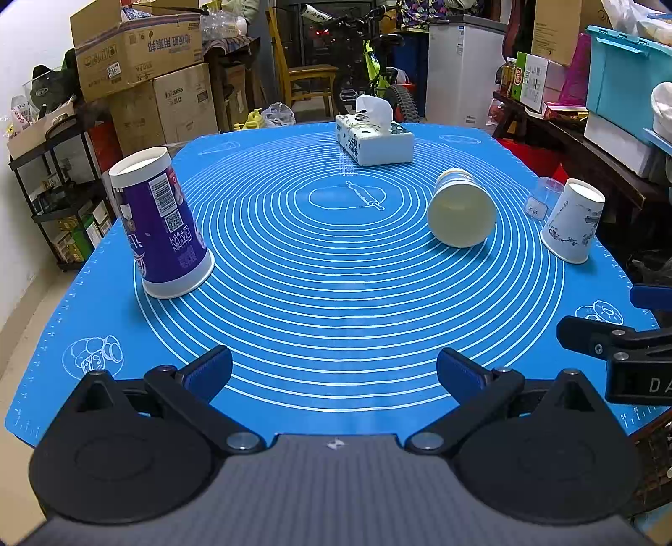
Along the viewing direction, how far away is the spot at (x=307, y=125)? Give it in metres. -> 0.640 m.
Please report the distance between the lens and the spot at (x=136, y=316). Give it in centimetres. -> Depth: 25.0 cm.
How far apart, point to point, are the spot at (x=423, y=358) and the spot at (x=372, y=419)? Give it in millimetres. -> It comes to 60 mm.
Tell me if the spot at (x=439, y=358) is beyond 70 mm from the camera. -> yes
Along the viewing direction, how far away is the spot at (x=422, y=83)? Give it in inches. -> Looks like 73.2 in.
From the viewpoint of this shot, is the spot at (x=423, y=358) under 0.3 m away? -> yes
